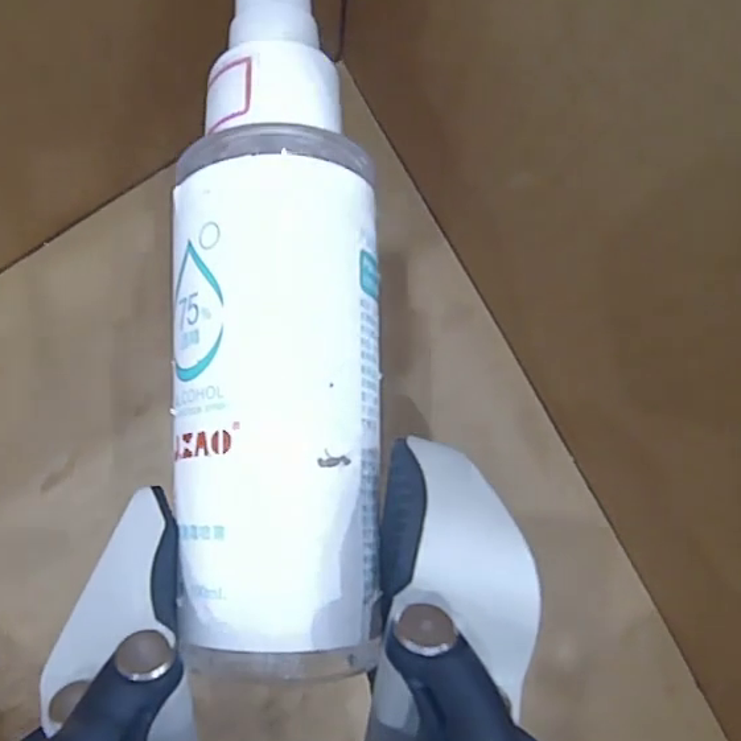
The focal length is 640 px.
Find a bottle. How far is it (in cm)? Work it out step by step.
Pixel: (274, 204)
Edges: (175, 317), (377, 316)
Size in pixels = sqrt((377 - 175)**2 + (317 - 316)**2) = 202 px
Actual size ~ 3.4 cm
Depth = focal length * actual size / size in pixels = 640 * 3.4 / 202 = 10.8 cm
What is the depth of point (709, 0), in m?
0.071
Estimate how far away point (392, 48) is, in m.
0.156
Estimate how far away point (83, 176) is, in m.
0.182
